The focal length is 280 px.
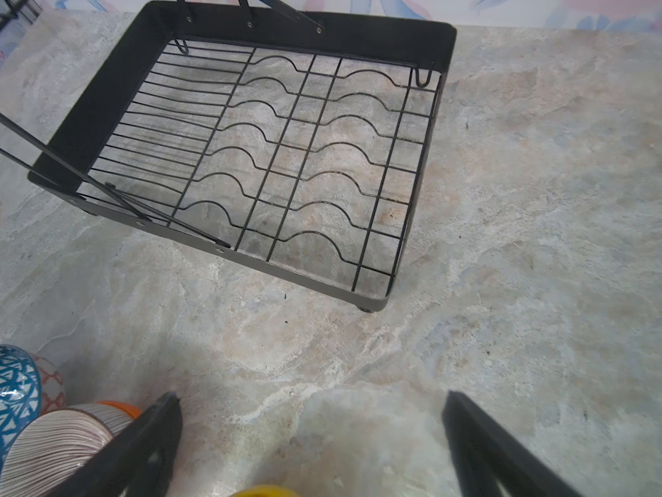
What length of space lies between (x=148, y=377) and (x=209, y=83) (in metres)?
0.366

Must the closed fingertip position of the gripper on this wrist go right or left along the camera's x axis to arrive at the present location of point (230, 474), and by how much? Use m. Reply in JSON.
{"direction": "left", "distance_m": 0.082}

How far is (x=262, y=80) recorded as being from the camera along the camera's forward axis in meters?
0.367

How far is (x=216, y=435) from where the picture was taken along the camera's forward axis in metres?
0.253

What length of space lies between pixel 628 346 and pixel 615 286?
1.89 inches

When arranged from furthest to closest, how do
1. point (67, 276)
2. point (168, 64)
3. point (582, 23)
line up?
point (168, 64) → point (582, 23) → point (67, 276)

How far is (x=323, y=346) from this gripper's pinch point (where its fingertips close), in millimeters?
181

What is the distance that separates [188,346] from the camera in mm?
281

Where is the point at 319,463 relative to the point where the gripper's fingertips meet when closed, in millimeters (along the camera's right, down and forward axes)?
(-3, 124, 146)

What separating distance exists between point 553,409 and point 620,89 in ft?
1.094

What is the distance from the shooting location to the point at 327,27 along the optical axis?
1.067ft

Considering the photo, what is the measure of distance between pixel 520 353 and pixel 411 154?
0.679 feet

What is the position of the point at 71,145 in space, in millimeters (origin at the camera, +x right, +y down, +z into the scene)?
(-321, -119, 321)

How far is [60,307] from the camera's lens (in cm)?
30.7

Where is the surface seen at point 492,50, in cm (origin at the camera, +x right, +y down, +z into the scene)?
(20.5, -23.7, 36.9)

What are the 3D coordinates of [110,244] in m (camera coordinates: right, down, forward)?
(-0.275, -0.005, 0.328)

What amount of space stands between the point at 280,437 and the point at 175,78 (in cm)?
46.9

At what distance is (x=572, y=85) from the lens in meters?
0.340

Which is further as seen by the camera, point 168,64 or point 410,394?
point 168,64

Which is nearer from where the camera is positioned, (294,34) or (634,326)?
(634,326)

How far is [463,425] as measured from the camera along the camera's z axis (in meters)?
0.084

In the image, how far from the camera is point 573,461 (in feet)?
0.754

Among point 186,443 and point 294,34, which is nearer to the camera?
point 186,443

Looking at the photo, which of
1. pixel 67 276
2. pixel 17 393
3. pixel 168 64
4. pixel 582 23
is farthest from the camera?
pixel 168 64

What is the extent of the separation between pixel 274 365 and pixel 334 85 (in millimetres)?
312

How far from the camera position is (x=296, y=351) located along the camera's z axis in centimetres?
27.1

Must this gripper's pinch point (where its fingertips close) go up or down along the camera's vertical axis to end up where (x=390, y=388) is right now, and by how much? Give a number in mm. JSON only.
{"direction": "down", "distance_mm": 68}
